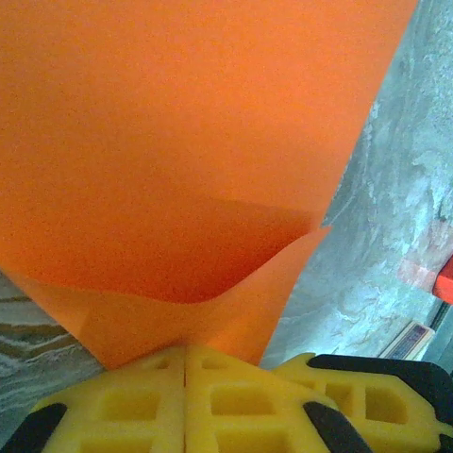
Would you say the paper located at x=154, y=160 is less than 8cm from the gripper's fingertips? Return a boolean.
True
